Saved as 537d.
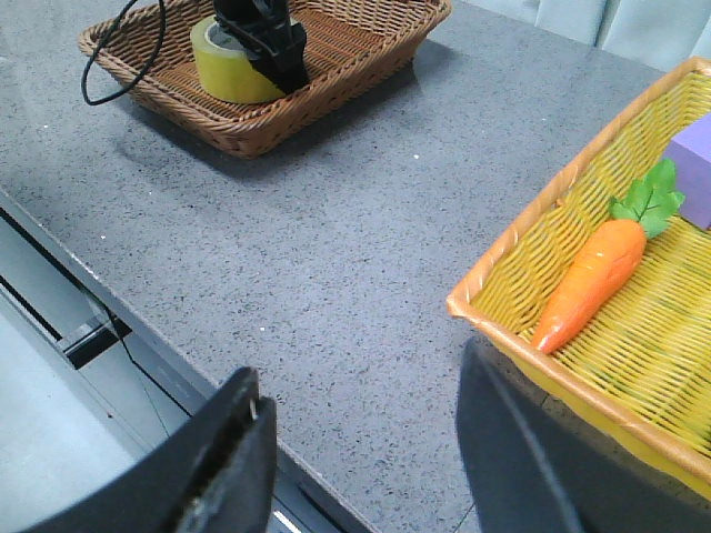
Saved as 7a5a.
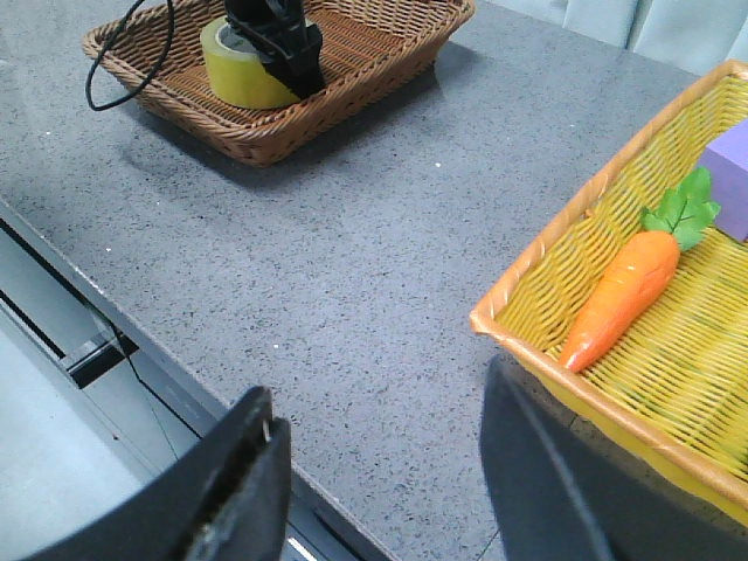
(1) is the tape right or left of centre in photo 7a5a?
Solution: left
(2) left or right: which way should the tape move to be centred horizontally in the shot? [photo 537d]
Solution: right
